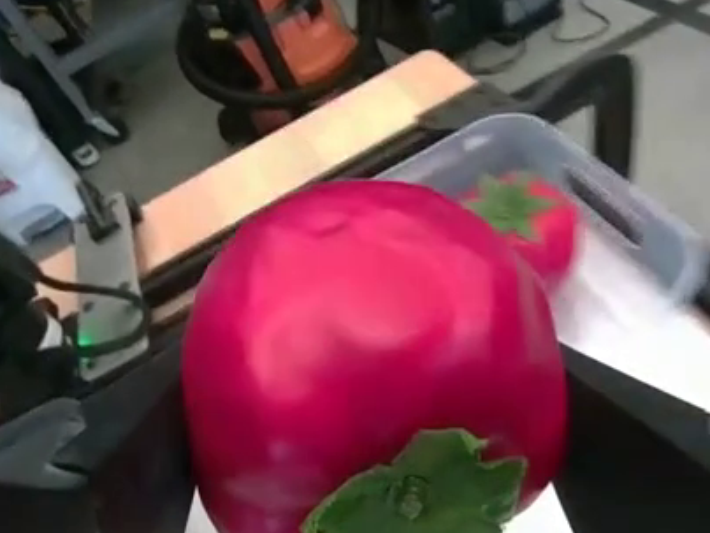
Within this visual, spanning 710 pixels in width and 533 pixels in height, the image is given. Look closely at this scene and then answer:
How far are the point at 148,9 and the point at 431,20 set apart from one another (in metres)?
1.137

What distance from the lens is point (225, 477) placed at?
83mm

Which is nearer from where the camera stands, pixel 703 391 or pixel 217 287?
pixel 217 287

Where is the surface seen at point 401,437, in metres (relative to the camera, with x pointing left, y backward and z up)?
(-0.006, -0.078, -0.023)

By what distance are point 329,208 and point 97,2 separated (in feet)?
9.371

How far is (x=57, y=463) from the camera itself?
58 millimetres

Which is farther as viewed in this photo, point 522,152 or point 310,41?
point 310,41

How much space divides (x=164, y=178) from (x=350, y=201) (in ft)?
6.856

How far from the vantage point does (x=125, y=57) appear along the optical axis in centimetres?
287.8

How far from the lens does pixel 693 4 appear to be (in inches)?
70.75

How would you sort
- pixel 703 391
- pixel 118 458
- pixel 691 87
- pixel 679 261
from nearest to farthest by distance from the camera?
pixel 118 458, pixel 679 261, pixel 703 391, pixel 691 87

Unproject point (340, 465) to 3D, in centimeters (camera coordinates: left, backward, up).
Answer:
(0.2, -7.7, -2.7)

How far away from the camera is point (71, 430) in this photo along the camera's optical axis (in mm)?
66

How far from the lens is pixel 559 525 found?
25.0 cm

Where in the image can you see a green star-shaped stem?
[415, 500]

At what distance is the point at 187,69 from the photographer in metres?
1.703

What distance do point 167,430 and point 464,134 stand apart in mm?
256

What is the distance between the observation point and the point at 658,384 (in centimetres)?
27.4
